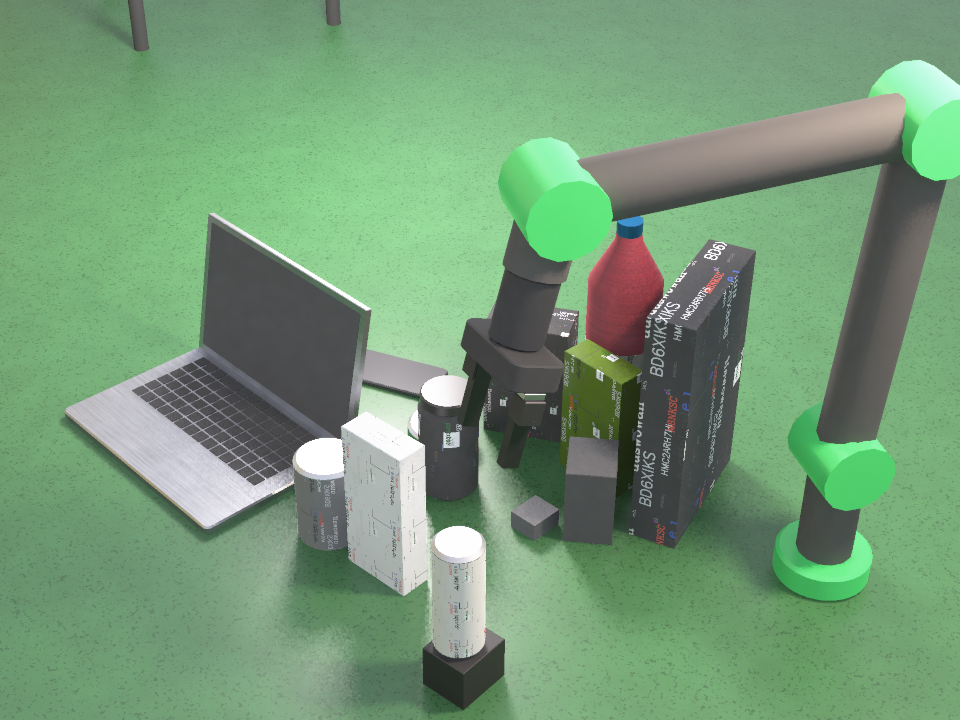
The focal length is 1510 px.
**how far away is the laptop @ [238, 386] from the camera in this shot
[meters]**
about 1.95 m

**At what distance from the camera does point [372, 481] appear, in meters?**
about 1.59 m

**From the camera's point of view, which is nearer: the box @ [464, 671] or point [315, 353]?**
the box @ [464, 671]

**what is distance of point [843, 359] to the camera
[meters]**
about 1.51 m

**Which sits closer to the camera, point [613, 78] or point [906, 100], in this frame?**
point [906, 100]

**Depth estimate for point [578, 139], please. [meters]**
about 2.57 m

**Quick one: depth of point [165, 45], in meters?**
about 2.90 m

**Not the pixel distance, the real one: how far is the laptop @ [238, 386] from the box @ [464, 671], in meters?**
about 0.61 m

